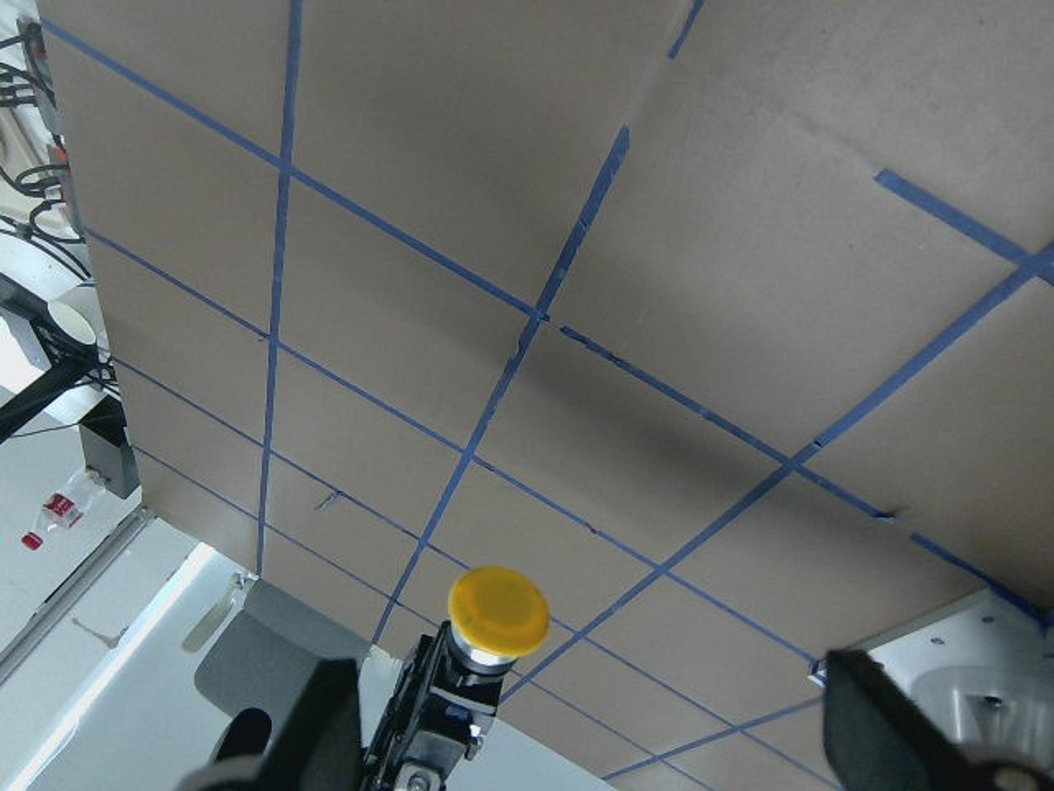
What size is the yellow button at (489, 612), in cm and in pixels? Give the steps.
True size ≈ 4.7 cm
Endpoints: (450, 612), (547, 612)
Size in pixels = 547 − 450 = 97 px
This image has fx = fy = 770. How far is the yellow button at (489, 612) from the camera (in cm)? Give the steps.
Distance from the camera = focal length × true size ÷ size in pixels = 770 × 4.7 ÷ 97 = 37.3 cm
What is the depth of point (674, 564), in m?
0.798
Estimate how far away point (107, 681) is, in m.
2.163
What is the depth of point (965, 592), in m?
0.643
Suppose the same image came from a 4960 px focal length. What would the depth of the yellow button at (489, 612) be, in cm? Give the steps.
Distance from the camera = focal length × true size ÷ size in pixels = 4960 × 4.7 ÷ 97 = 240.3 cm
